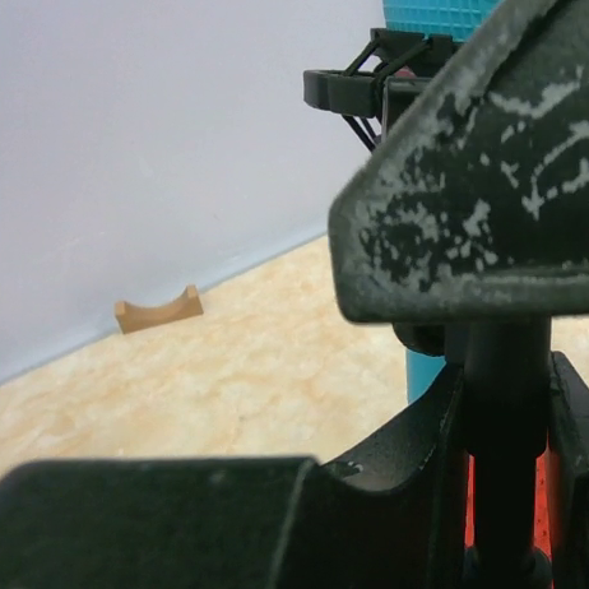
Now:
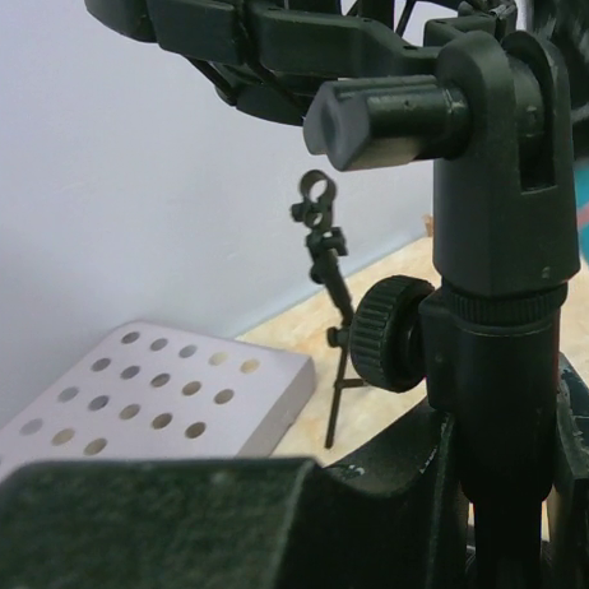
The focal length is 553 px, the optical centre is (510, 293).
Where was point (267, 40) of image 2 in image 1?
moved
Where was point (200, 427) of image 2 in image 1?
out of view
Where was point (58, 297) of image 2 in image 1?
out of view
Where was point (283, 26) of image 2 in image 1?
moved
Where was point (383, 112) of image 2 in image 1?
moved
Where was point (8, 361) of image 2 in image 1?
out of view
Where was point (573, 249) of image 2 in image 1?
moved
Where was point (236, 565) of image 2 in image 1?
on the gripper
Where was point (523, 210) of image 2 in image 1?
moved
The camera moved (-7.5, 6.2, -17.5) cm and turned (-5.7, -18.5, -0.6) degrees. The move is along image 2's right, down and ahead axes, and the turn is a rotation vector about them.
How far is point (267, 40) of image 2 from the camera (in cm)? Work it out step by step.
Same point in image 1: it moved, so can't triangulate
Depth by eye ≈ 9.6 cm
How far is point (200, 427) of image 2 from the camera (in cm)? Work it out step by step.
Same point in image 1: out of view, so can't triangulate
Depth by eye ≈ 54.1 cm
